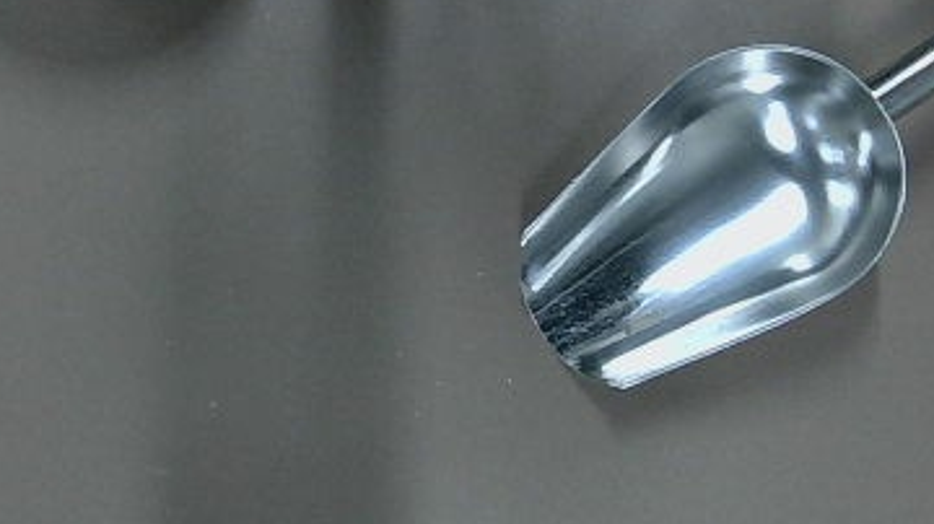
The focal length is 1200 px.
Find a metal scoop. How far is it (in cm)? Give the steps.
Location: (748, 195)
Edges: (774, 48), (879, 257)
Apparent size = √((879 − 774)² + (257 − 48)²) = 234 px
Actual size ≈ 8.5 cm
Distance from the camera = focal length × actual size / apparent size = 1200 × 8.5 / 234 = 43.6 cm
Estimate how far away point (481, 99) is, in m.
0.48
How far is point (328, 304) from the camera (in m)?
0.47
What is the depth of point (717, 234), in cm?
44.5
